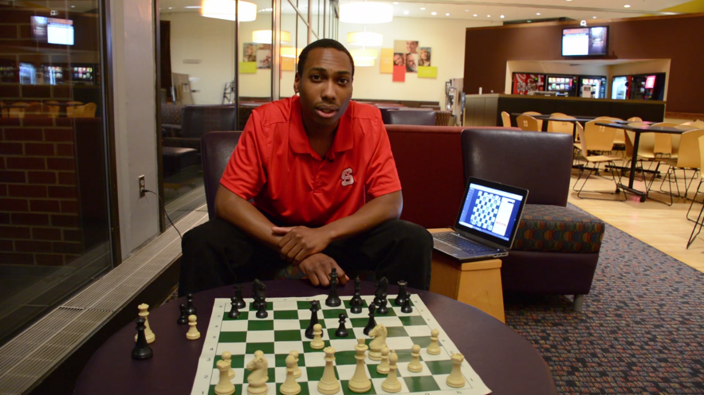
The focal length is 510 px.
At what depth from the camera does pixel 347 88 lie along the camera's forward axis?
5.82 ft

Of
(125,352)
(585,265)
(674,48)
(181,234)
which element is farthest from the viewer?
(674,48)

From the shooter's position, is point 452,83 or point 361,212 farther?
point 452,83

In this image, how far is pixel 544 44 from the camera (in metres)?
12.6

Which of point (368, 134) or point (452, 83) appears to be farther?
point (452, 83)

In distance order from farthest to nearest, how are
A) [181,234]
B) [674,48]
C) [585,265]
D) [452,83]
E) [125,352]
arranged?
[452,83], [674,48], [181,234], [585,265], [125,352]

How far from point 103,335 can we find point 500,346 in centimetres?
138

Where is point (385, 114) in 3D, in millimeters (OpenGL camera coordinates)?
(396, 980, -6055)

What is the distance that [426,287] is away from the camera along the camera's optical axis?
5.51 ft

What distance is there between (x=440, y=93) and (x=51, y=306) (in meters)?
14.3

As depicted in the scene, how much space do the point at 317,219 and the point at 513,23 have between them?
1480 centimetres

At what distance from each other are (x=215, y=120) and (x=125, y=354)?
4.25m

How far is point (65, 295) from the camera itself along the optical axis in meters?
2.06

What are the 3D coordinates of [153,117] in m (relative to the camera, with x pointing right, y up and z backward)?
(-1.07, 0.43, -2.76)

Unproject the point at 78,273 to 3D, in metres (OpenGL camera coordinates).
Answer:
(-1.17, -0.32, -2.19)

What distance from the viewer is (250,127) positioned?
183cm

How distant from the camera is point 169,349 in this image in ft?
3.35

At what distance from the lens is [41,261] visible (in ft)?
6.51

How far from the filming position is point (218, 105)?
16.6 ft

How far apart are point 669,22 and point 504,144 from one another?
35.6ft

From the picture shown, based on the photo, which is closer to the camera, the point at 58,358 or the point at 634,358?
the point at 58,358

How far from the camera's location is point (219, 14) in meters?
4.32

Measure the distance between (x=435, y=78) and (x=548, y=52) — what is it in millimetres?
3488
